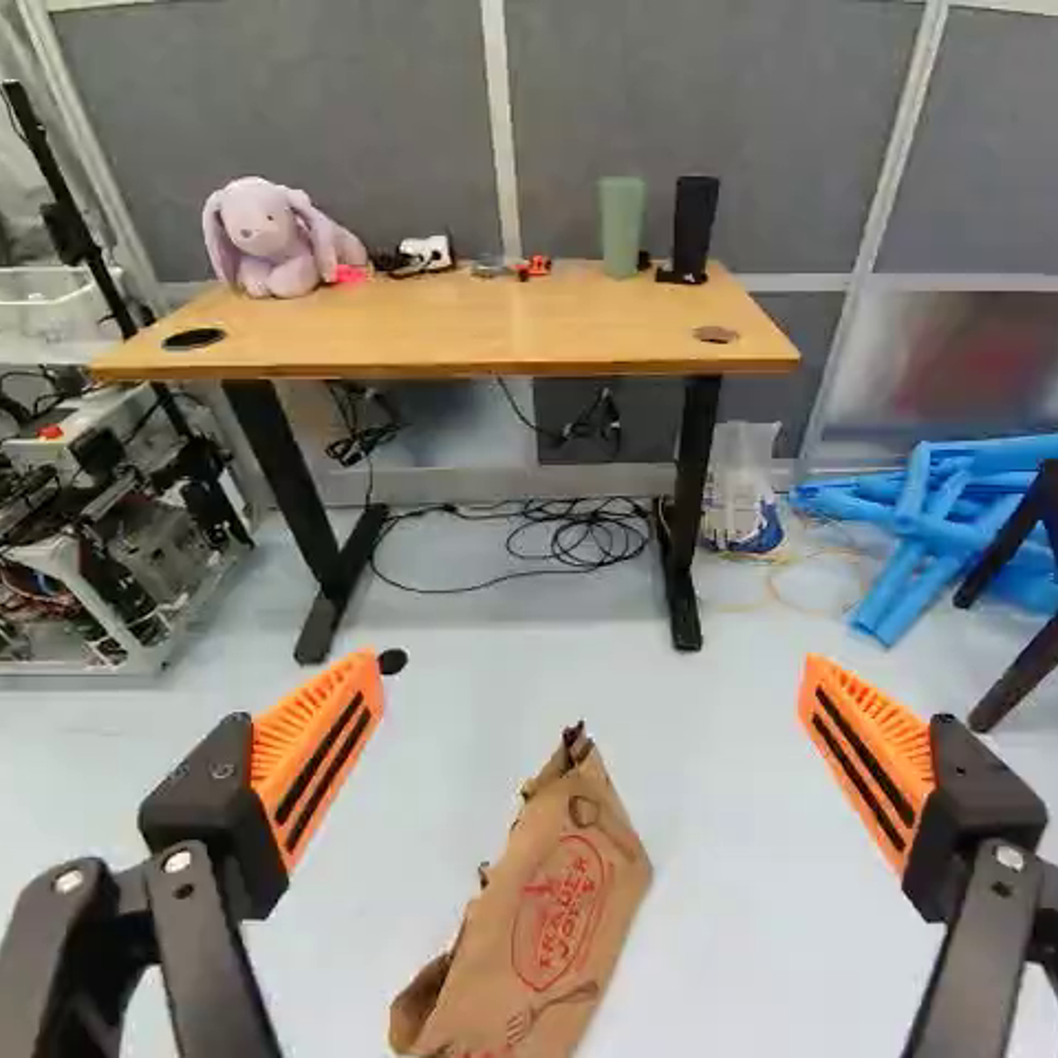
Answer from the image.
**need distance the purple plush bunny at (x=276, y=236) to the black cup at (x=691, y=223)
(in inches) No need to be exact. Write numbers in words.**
thirty-one inches

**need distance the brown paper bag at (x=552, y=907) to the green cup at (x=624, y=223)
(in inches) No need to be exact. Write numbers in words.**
forty-seven inches

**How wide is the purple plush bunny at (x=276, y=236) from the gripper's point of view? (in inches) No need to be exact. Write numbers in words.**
nine inches

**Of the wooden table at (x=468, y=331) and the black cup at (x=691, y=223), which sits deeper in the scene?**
the black cup

